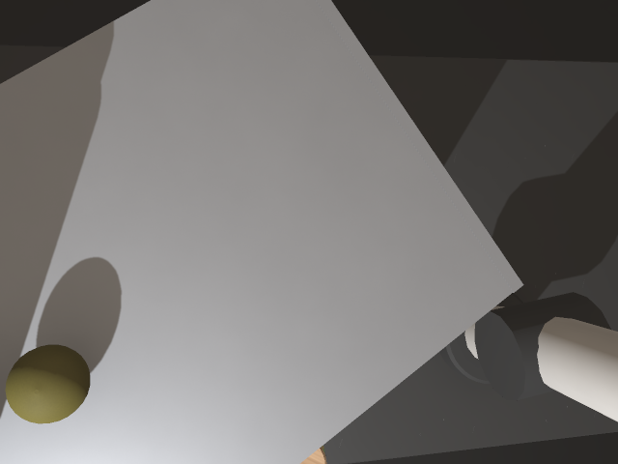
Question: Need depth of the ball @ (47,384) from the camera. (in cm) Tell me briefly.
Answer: Depth: 25.5 centimetres.

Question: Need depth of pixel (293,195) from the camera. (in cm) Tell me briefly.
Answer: Depth: 32.4 centimetres.

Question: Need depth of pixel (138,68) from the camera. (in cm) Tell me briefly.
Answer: Depth: 31.4 centimetres.

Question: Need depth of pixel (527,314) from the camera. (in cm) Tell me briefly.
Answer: Depth: 52.5 centimetres.

